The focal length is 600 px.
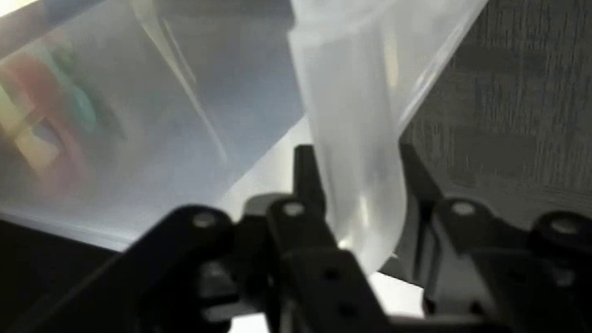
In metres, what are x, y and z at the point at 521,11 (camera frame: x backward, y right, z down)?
(-1.328, 0.484, -0.338)

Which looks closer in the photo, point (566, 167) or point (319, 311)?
point (319, 311)

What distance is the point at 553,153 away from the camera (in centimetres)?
148.8

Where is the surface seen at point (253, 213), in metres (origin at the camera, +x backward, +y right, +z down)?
(-0.135, -0.010, 0.010)

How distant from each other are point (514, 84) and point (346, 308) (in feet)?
4.741

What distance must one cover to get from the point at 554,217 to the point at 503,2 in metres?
1.321

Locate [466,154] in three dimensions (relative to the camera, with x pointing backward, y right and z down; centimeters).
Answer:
(-160.8, 43.8, -3.3)

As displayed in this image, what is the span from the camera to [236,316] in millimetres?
124

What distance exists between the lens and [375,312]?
92 millimetres

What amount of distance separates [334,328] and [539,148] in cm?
152.4

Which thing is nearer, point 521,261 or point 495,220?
point 521,261

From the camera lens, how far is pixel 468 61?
1454mm

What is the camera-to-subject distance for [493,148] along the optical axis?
1558mm

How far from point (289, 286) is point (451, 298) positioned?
0.042 m

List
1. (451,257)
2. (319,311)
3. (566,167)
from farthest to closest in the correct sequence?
(566,167) → (451,257) → (319,311)

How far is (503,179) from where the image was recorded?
159.6 centimetres

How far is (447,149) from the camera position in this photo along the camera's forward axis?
1.630m

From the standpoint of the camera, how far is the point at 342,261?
0.104 meters

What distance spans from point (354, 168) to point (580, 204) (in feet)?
5.084

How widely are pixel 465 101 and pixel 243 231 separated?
146.5 centimetres

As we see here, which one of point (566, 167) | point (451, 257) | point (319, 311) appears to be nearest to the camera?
point (319, 311)

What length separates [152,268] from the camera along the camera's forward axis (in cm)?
10.6
